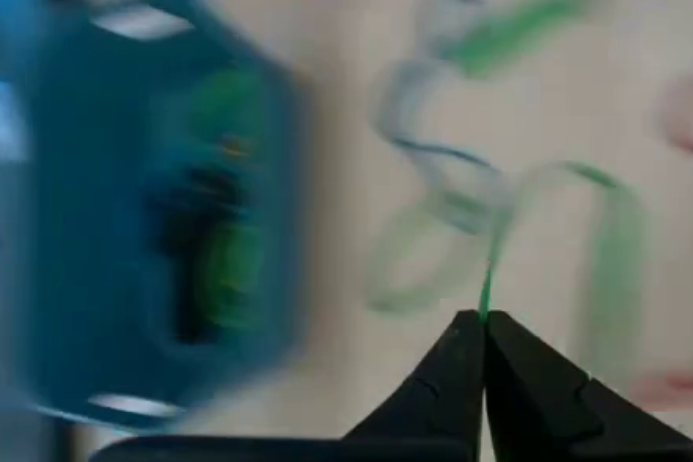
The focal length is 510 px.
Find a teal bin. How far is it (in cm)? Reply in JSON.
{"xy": [165, 117], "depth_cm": 32.8}
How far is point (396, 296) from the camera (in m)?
0.260
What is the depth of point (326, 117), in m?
0.285
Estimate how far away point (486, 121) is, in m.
0.244
